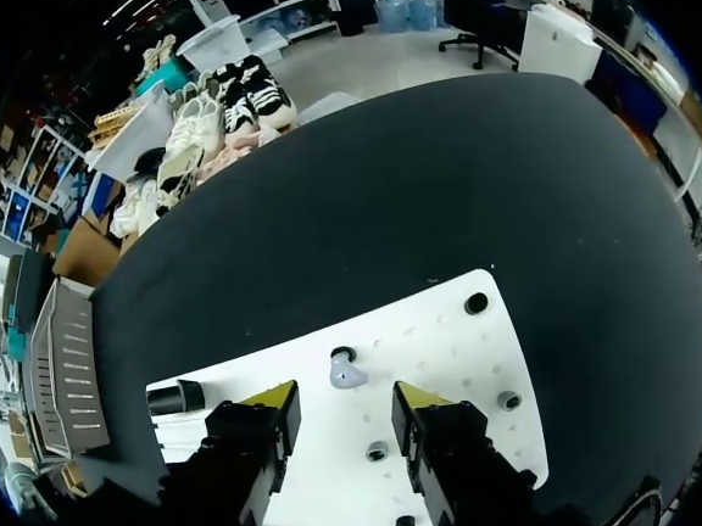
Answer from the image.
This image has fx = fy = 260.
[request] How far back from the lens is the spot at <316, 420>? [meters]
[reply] About 0.132 meters.
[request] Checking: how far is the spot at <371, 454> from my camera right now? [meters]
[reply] About 0.111 meters.
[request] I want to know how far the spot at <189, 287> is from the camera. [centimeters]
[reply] About 19.4 centimeters.
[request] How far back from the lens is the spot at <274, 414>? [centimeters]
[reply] About 7.4 centimeters.
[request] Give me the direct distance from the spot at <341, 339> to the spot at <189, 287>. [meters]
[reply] About 0.147 meters.
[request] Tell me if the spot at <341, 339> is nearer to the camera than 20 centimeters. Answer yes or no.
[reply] Yes.
